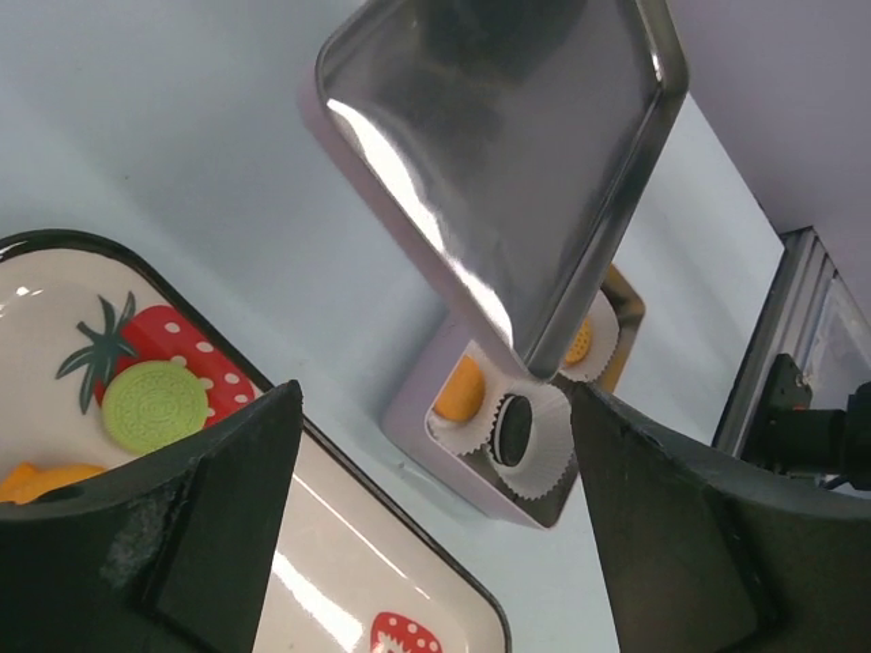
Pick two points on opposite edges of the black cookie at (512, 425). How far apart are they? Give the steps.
Real span ≈ 4.6 cm
Edges: (502, 465), (521, 396)
Span in pixels = sqrt((521 - 502)^2 + (465 - 396)^2) = 72 px
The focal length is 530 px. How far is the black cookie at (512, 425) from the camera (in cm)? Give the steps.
Distance = focal length * real span / span in pixels = 530 * 4.6 / 72 = 33.9 cm
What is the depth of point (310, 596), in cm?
27.9
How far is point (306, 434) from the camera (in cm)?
28.1
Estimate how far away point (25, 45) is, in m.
0.251
